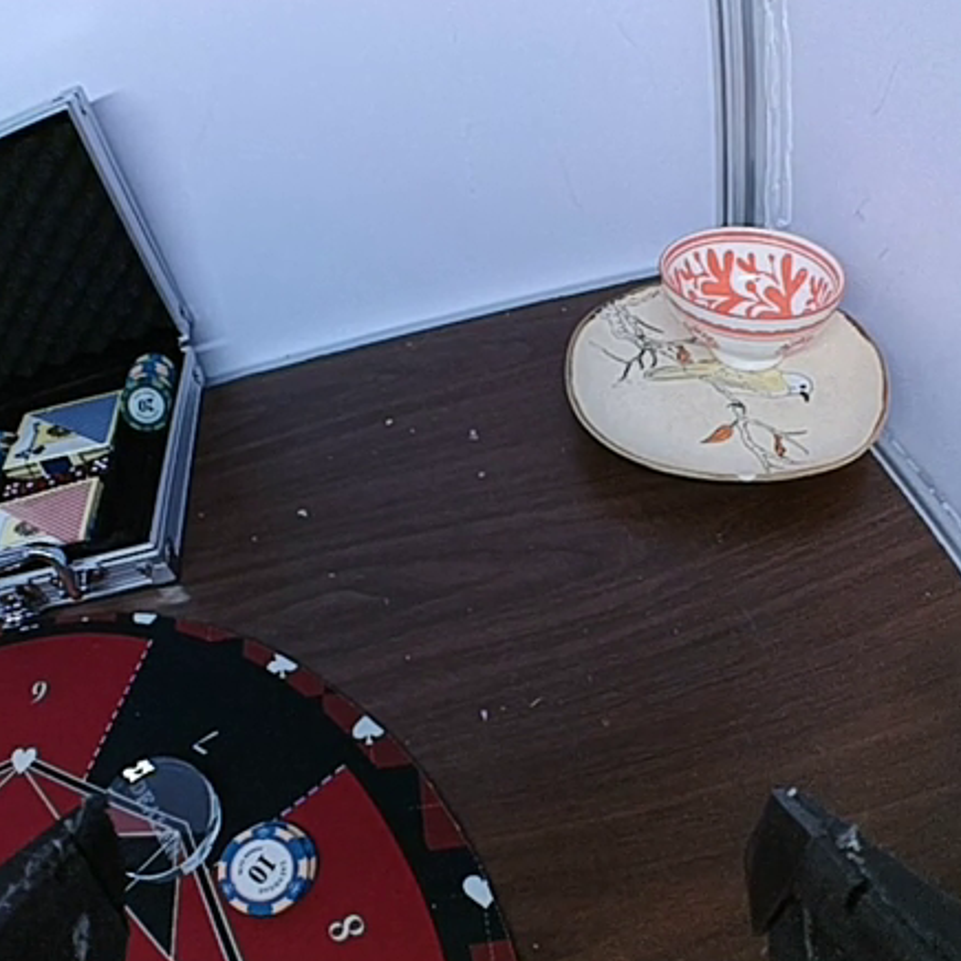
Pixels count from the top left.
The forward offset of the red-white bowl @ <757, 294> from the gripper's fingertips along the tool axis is 39.7 cm.
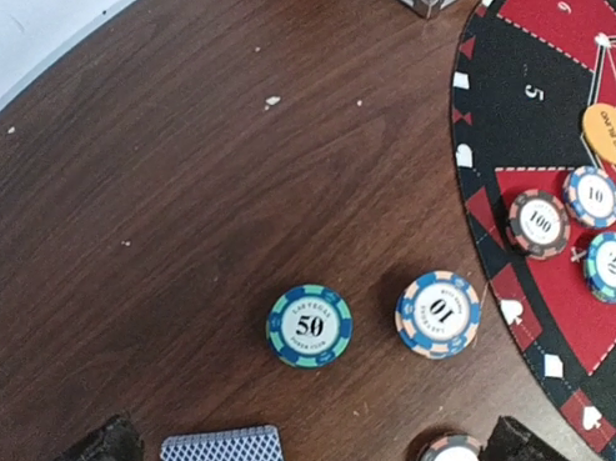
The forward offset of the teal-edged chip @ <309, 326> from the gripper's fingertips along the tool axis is 10.0 cm.
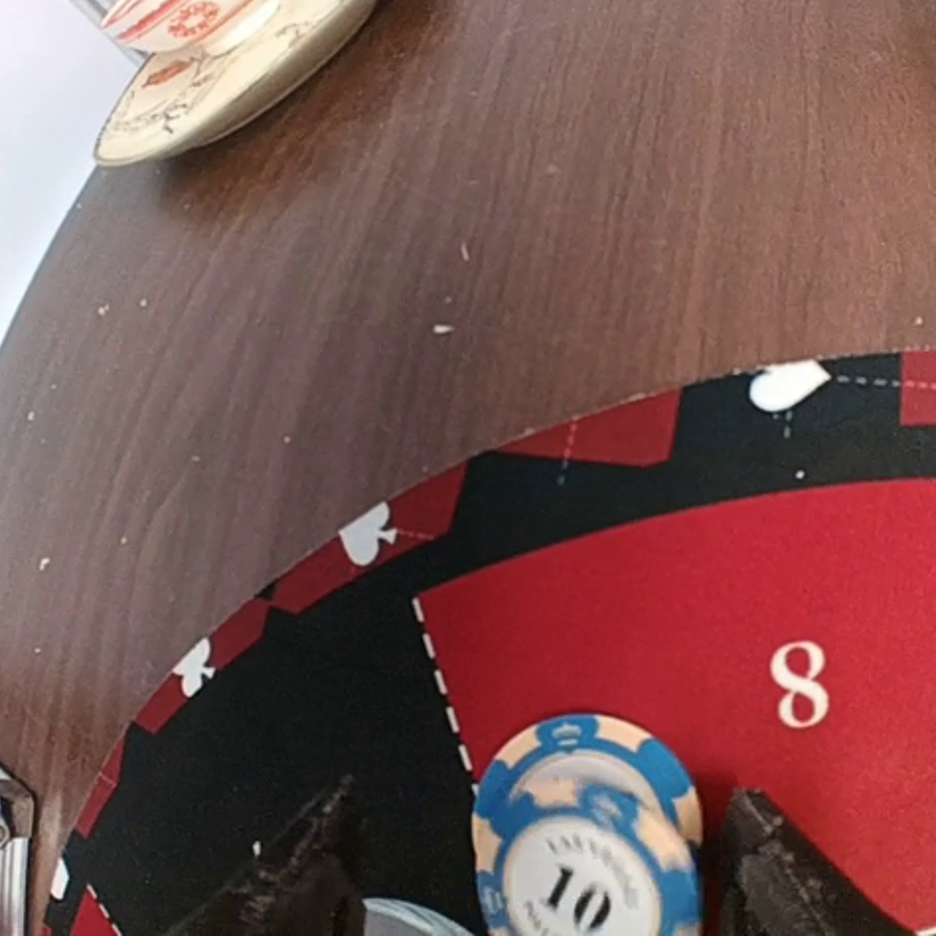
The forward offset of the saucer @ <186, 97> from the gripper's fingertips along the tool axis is 27.2 cm.
